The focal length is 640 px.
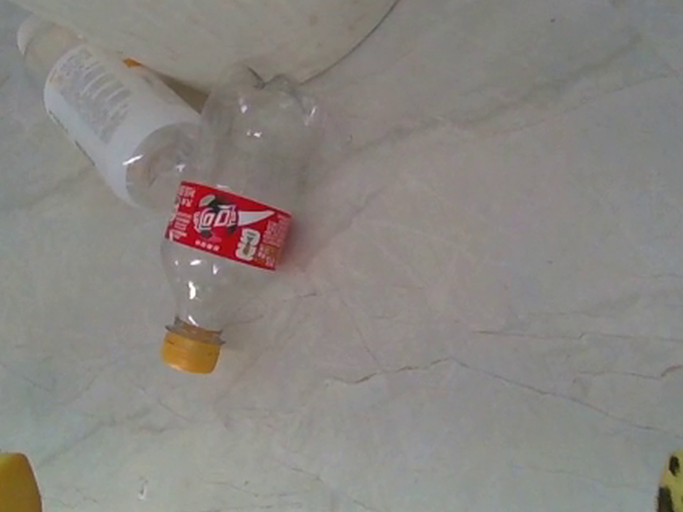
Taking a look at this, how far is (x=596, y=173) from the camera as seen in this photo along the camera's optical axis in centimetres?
28.7

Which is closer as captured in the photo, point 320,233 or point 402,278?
point 402,278

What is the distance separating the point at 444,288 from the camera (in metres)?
0.31

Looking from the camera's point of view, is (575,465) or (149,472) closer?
(575,465)

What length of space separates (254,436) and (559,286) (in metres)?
0.18

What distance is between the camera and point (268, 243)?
32.2 cm

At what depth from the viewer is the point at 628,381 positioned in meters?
0.27

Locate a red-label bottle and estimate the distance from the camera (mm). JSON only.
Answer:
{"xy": [223, 260], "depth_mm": 314}

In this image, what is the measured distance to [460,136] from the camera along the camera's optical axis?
32.1 cm

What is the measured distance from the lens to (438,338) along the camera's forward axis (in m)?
0.31

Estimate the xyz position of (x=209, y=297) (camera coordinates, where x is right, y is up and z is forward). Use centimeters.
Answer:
(-6.7, -2.1, 32.2)

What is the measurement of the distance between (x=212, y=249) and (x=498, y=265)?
0.452ft

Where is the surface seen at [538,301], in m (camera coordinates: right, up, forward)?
(0.090, -0.021, 0.290)

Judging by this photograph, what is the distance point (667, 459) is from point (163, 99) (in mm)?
298

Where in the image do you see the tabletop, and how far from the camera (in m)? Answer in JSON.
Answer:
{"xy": [554, 260], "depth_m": 0.290}

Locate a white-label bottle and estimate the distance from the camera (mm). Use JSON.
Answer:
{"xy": [108, 115], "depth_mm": 344}

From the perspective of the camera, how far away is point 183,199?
0.32 metres

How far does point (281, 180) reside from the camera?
340 mm

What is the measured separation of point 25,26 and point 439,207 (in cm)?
33.0

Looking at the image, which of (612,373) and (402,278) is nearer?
(612,373)
